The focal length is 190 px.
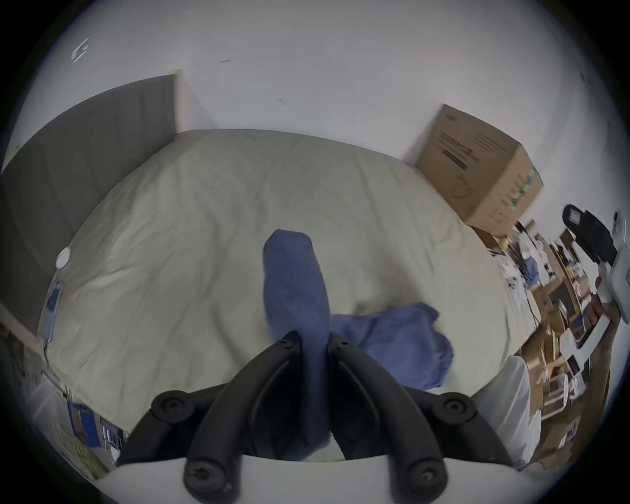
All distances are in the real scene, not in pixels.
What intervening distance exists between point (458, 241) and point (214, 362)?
2.563 feet

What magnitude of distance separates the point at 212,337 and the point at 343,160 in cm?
77.9

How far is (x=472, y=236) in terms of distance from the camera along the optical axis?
2.123ft

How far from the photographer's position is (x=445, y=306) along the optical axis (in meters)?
0.355

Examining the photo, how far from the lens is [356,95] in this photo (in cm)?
74.6

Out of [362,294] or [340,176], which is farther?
[340,176]

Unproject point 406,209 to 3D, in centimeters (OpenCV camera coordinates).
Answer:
(31.1, -14.7, 58.1)

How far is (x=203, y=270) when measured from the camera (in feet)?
0.935

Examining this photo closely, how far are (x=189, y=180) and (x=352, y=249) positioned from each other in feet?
1.616

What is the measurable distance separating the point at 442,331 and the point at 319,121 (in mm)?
1071

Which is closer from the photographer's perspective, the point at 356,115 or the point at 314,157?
the point at 314,157

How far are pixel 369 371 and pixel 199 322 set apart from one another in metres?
0.260

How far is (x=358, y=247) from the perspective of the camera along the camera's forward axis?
1.328 ft

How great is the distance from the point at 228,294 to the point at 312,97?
3.296 feet

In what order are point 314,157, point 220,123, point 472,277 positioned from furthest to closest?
1. point 220,123
2. point 314,157
3. point 472,277

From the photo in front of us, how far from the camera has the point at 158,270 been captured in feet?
0.851

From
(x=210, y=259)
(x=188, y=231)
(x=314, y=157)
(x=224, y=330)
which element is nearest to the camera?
(x=224, y=330)

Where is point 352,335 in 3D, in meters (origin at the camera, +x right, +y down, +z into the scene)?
(0.055, 0.123, 0.255)

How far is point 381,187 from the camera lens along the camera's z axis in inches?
25.26

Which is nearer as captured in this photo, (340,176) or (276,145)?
(340,176)

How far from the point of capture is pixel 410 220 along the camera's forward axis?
541 mm

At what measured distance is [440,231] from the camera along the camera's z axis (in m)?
0.562

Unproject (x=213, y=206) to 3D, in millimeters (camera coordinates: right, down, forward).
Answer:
(-239, -108, 387)
